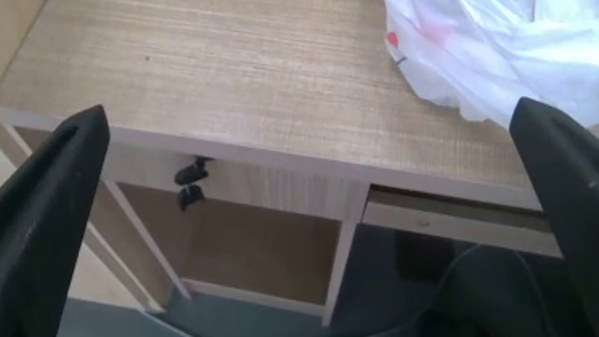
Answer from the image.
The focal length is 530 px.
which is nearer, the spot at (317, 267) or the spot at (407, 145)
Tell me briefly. Looks like the spot at (407, 145).
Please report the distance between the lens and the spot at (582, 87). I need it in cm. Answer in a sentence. The depth is 30.8 centimetres.
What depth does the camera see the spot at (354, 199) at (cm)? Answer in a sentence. The spot at (354, 199) sits about 48.5 centimetres away.
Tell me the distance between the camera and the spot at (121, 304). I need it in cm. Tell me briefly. Maybe 99.6 centimetres.
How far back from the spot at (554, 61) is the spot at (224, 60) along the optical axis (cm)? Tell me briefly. Something like 14.0 centimetres.
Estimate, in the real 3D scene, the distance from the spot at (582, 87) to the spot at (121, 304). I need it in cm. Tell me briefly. Looks like 90.6 centimetres.
